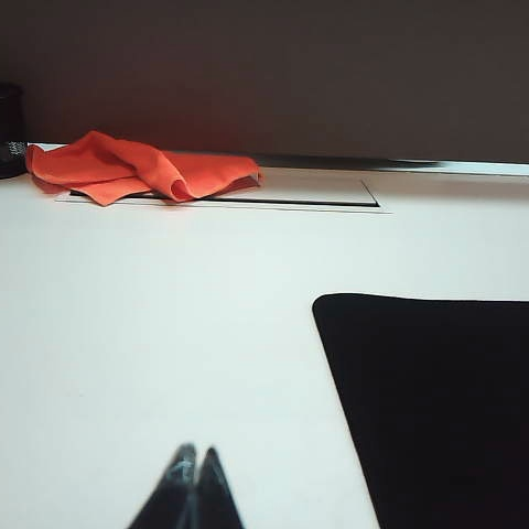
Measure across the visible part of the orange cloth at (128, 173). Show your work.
Physical span ≈ 25.5 cm
Edge pixels: (27, 156), (231, 191)
Apparent span = sqrt((231 - 27)^2 + (191 - 156)^2) = 207 px
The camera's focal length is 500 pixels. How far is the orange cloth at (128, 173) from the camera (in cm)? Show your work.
Distance from the camera = focal length * physical span / apparent span = 500 * 25.5 / 207 = 61.6 cm
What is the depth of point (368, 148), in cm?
70.6
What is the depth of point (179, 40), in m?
0.62
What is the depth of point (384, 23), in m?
0.62
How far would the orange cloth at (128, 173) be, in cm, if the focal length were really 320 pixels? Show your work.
Distance from the camera = focal length * physical span / apparent span = 320 * 25.5 / 207 = 39.4 cm
